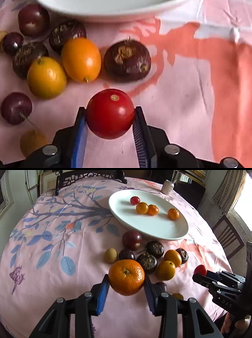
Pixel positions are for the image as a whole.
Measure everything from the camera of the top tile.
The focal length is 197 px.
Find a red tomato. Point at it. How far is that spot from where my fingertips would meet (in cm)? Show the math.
Where the fingertips would meet: at (113, 117), depth ≈ 12.9 cm
Red tomato: at (109, 118), depth ≈ 10.6 cm
Ahead = object depth - fingertip depth = 10.6 - 12.9 = -2.3 cm
Right of the fingertips ≈ -0.2 cm
Down from the fingertips ≈ -0.6 cm
Total distance = sqrt(ahead^2 + right^2 + down^2) = sqrt((-2.3)^2 + (-0.2)^2 + (-0.6)^2) = 2.4 cm
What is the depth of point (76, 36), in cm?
18.8
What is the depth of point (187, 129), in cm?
13.6
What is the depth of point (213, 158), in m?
0.119
